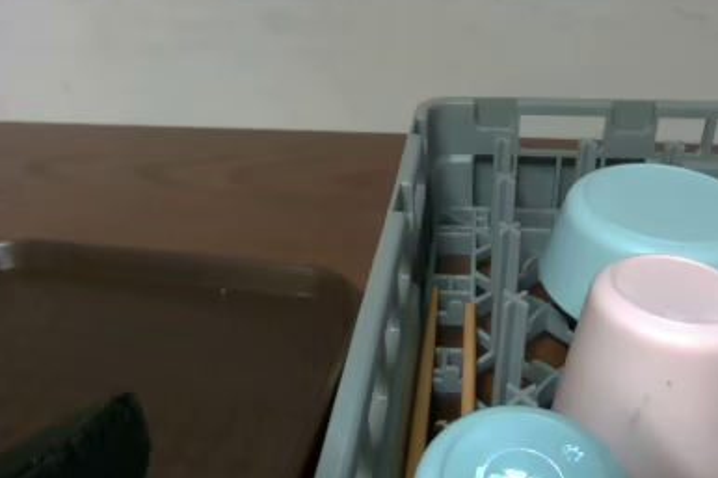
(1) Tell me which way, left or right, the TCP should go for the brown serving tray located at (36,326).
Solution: My answer: left.
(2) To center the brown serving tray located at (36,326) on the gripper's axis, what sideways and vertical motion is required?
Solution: Go 240 mm to the left and 142 mm down.
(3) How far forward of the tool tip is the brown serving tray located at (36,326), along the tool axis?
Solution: That'd be 233 mm.
